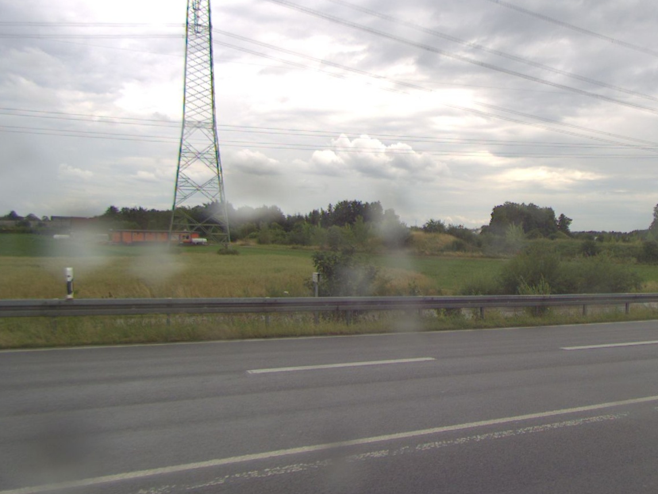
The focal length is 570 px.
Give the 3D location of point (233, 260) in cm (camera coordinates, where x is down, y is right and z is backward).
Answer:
(98, -705, -4470)

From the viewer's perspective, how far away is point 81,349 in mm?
9696

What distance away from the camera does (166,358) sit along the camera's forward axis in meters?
8.89

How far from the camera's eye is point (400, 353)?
30.4 feet

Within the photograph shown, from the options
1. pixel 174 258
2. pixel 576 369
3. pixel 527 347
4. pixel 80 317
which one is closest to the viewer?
pixel 576 369

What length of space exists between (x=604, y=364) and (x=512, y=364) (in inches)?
57.8

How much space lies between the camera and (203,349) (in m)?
9.93

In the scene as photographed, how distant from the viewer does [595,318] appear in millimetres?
15219

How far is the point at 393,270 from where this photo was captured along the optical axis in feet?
136

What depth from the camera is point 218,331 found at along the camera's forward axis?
12046 mm

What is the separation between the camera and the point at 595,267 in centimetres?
4266

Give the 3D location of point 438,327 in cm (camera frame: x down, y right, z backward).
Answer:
(181, 256, -1294)

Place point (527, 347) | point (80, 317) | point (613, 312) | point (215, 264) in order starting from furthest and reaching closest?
point (215, 264) > point (613, 312) > point (80, 317) > point (527, 347)

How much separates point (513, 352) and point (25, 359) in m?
7.46

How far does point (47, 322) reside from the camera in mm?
11789

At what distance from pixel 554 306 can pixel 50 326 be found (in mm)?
12715

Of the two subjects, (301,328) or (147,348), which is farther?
(301,328)

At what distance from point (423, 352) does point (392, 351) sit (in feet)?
1.83

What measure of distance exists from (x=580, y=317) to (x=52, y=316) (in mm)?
12951

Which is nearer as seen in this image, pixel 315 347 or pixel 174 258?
pixel 315 347

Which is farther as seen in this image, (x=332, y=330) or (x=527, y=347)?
(x=332, y=330)

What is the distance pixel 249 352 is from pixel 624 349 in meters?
6.58

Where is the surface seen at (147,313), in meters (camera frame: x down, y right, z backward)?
(1.32, -3.64, -12.29)
